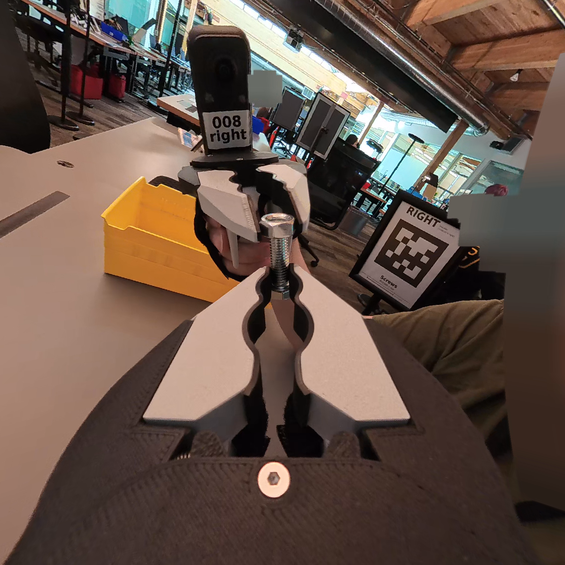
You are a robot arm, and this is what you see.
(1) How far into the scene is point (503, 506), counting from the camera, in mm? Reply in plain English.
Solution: In this image, the depth of point (503, 506) is roughly 48 millimeters.
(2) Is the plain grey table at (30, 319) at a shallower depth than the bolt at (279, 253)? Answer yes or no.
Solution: No
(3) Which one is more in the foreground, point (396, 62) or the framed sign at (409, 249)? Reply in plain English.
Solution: Comparing point (396, 62) with the framed sign at (409, 249), the nearer to the camera is the framed sign at (409, 249).
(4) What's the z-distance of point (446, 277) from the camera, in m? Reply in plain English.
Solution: From where the picture was taken, point (446, 277) is about 0.77 meters away.
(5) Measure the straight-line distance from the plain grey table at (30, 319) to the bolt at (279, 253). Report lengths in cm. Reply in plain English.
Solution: Between the plain grey table at (30, 319) and the bolt at (279, 253), the distance is 35 centimeters.
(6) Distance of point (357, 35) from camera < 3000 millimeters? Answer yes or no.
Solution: No
